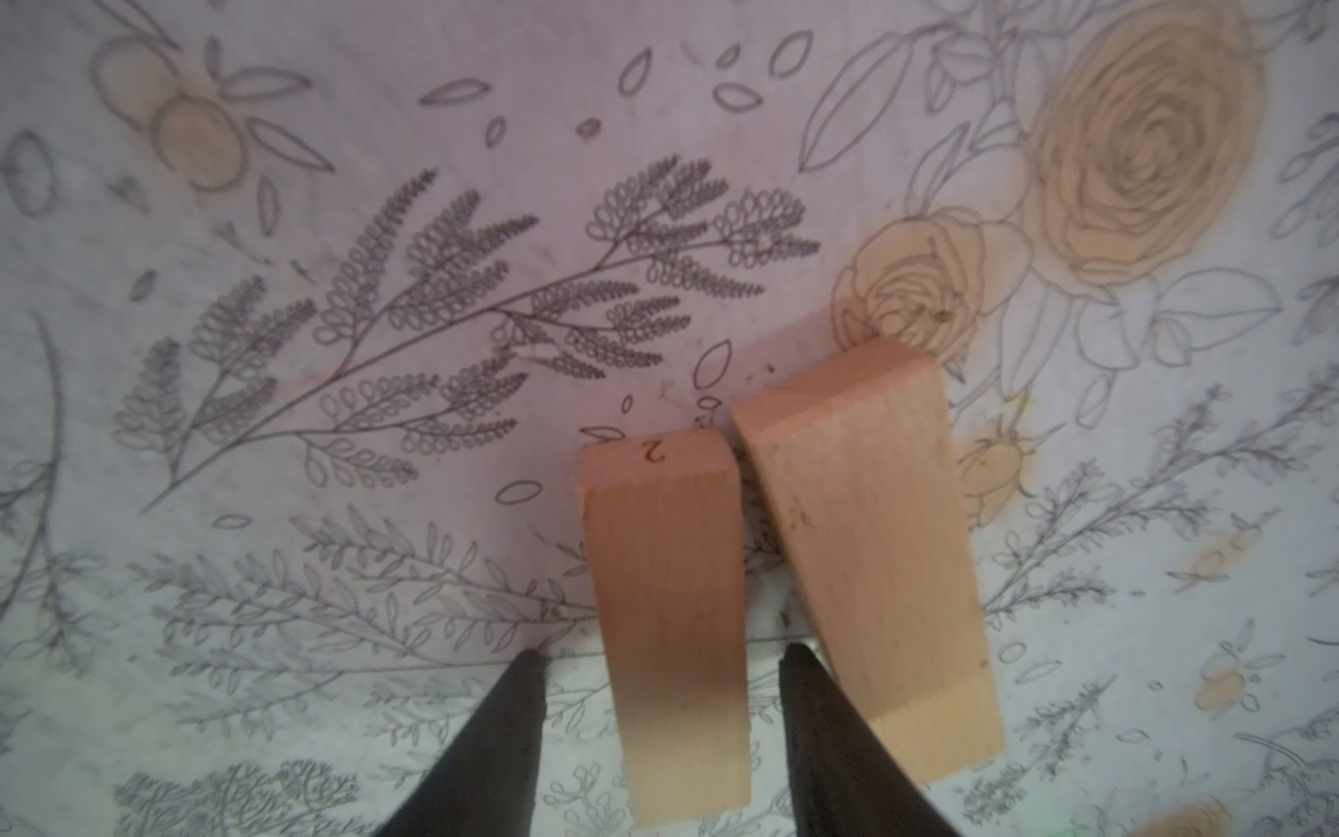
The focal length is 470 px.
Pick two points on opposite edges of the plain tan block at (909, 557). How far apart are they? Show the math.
Physical size ≈ 2.9 cm
Edge pixels: (804, 599), (968, 535)
Size in the image = √((968 - 804)² + (599 - 535)²) = 176 px
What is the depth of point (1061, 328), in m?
0.084
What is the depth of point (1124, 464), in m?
0.097
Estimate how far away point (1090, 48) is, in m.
0.069
